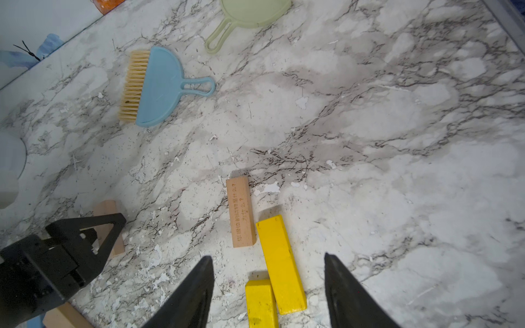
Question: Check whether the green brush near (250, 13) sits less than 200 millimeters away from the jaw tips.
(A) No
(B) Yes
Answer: A

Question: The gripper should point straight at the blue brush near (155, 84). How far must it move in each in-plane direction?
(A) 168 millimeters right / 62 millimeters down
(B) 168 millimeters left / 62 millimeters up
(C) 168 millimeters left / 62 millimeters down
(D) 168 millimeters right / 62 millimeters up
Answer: B

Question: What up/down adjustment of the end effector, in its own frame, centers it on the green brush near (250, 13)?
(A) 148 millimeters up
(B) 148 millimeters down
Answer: A

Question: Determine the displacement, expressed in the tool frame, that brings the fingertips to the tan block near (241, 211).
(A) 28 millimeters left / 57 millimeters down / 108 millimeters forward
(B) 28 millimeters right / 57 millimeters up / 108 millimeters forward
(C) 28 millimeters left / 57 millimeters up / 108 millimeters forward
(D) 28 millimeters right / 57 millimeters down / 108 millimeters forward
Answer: A

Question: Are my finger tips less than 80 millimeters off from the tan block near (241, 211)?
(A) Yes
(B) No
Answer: B

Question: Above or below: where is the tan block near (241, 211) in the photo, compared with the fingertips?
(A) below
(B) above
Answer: B

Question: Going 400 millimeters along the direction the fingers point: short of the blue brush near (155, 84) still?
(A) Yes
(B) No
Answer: B

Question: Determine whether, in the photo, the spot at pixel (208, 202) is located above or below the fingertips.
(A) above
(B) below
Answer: A

